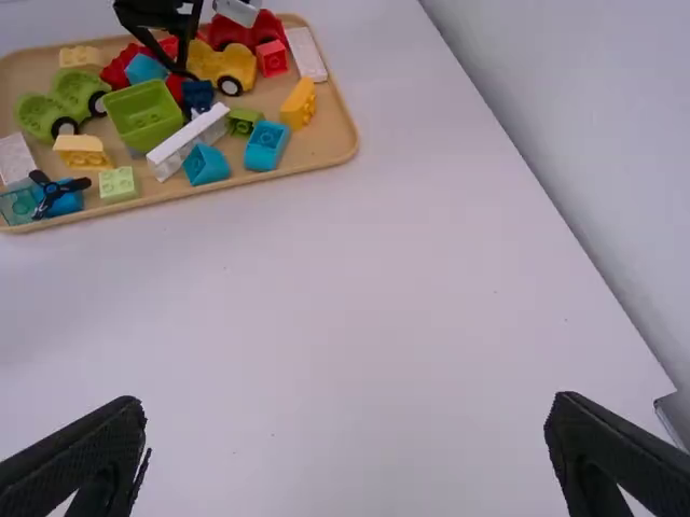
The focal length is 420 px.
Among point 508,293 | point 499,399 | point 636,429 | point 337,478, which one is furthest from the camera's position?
point 508,293

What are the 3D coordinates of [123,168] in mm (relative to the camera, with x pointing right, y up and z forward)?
(-220, 94, 413)

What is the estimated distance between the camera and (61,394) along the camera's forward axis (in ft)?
1.099

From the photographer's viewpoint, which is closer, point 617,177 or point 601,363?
point 601,363

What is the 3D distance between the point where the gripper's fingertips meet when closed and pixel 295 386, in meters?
0.265

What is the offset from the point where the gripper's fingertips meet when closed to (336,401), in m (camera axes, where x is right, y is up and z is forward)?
(-0.008, -0.077, 0.250)

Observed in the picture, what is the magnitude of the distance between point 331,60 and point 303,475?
1.575ft

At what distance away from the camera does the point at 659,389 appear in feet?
1.197

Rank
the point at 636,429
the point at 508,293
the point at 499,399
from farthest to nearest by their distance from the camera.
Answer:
the point at 508,293, the point at 499,399, the point at 636,429

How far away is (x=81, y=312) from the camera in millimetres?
368

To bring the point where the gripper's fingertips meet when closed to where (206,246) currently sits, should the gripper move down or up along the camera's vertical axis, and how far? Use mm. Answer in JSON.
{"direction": "up", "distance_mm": 52}

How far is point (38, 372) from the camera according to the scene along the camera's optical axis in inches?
13.47

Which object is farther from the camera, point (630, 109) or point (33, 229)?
point (33, 229)

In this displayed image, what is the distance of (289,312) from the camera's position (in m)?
0.378

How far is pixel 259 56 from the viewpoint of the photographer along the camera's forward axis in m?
0.501

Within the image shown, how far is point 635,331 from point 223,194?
0.420 m

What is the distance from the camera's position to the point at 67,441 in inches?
2.79

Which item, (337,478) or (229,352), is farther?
(229,352)

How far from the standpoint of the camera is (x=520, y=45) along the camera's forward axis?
479 mm

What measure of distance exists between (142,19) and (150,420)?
366 millimetres

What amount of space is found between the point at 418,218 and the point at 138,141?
0.294m

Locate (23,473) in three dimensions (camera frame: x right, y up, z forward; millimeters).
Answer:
(-48, -31, 62)

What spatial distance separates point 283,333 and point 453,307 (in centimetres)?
15.6

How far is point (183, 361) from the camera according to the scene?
35.3cm

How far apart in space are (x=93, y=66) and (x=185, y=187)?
21.4 cm

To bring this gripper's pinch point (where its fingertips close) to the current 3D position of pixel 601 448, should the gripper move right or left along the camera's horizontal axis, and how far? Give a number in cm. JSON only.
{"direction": "right", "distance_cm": 4.5}

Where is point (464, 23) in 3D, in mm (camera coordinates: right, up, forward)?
(159, 325, 566)
